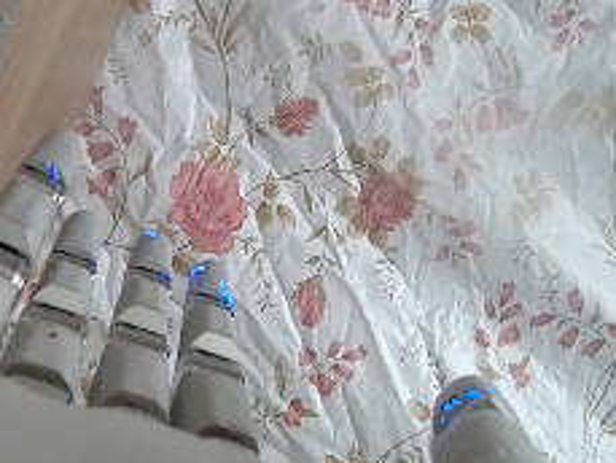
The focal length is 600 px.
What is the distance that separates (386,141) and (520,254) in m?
0.17

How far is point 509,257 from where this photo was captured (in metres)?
0.64

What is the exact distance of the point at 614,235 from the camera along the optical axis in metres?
0.68

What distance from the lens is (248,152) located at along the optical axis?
0.59 metres

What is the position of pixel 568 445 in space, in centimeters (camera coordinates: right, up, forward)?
(25.4, -20.0, 64.7)

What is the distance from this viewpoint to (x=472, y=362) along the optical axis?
24.64 inches

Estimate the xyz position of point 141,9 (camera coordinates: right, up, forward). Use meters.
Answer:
(-0.160, 0.193, 0.559)

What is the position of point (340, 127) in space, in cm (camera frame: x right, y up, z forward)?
(2.6, 9.1, 60.2)

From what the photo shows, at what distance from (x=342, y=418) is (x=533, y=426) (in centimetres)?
19.8

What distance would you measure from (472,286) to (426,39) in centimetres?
23.0

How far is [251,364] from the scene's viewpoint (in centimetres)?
55.5

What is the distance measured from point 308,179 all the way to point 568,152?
26.7 cm

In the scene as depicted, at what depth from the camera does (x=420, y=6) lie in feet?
2.06

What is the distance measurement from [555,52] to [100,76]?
0.45 m

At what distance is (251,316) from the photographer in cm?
56.0

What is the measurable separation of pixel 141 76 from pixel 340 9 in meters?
0.20

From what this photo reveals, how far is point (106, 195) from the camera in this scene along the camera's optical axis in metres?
0.53

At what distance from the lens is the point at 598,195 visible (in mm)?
672
